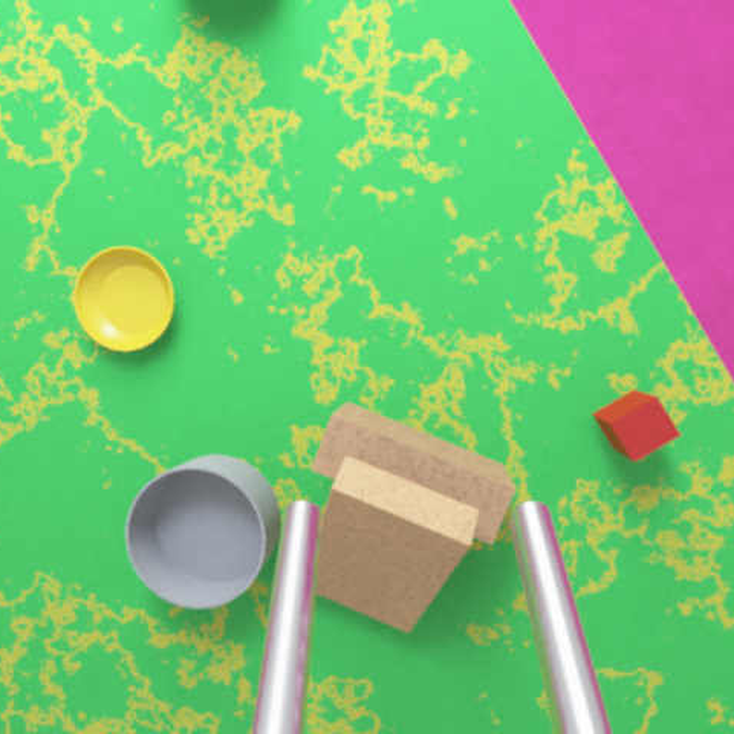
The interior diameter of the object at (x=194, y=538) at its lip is 3.2 in.
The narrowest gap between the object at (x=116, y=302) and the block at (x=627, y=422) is 10.4 in.
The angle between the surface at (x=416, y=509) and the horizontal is 51°.
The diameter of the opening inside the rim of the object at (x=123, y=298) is 2.5 in.
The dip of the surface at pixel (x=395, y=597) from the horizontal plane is 39°.
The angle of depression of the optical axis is 82°.
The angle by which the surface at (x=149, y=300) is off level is 0°.
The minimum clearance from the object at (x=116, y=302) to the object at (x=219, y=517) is 3.0 in.
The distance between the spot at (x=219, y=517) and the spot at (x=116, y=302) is 6.0 in.
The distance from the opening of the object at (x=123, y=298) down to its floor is 0.4 in.
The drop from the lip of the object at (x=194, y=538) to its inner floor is 1.2 in.
